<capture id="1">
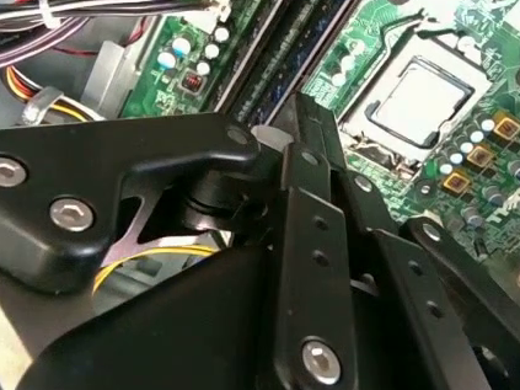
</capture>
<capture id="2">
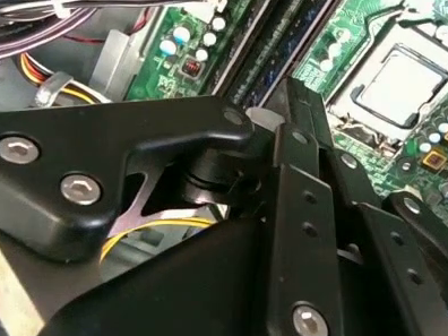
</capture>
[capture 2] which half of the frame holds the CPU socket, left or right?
right
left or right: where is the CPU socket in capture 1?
right
